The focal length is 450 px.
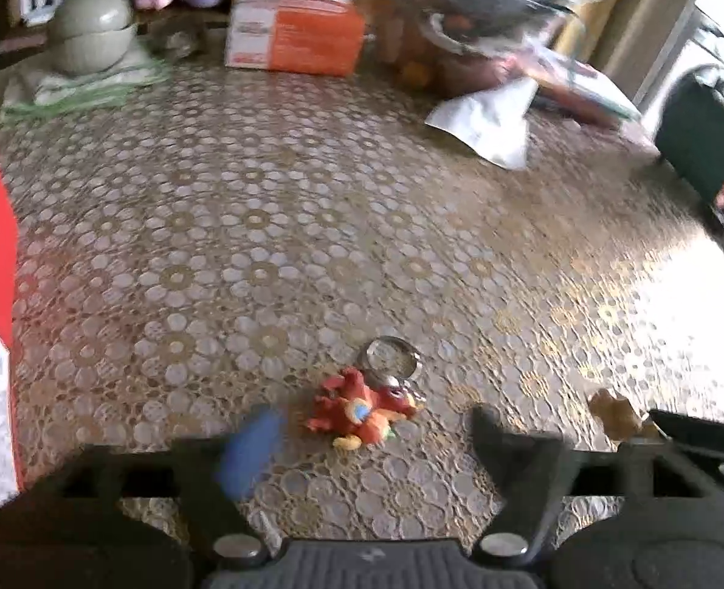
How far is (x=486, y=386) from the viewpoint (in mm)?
246

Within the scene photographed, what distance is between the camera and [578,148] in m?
0.484

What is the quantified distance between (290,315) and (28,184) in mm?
226

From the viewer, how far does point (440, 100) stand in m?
0.456

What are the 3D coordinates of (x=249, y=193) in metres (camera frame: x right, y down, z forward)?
(-0.077, -0.069, 0.299)

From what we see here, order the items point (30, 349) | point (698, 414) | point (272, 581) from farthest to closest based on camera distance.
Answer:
point (698, 414) → point (30, 349) → point (272, 581)

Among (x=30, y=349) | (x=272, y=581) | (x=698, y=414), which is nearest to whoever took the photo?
(x=272, y=581)

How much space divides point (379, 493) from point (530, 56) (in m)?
0.472

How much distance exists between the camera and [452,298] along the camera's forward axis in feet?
0.925

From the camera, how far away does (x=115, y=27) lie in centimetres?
32.4

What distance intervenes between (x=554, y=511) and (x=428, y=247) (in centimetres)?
25.0

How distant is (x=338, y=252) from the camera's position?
11.19 inches

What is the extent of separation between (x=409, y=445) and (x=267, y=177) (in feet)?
0.678

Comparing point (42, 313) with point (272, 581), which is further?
point (42, 313)

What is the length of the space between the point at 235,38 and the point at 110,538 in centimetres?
43.6

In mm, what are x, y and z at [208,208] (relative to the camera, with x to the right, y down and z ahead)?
(-100, -56, 282)

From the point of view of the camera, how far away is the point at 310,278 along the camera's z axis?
0.265m

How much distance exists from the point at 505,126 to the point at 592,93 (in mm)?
216

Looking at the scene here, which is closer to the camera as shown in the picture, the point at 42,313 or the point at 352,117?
the point at 42,313

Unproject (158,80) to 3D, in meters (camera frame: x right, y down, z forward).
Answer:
(-0.194, -0.203, 0.367)

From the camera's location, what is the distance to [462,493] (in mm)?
204

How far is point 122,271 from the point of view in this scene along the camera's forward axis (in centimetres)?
23.8

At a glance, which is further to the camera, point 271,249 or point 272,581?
point 271,249
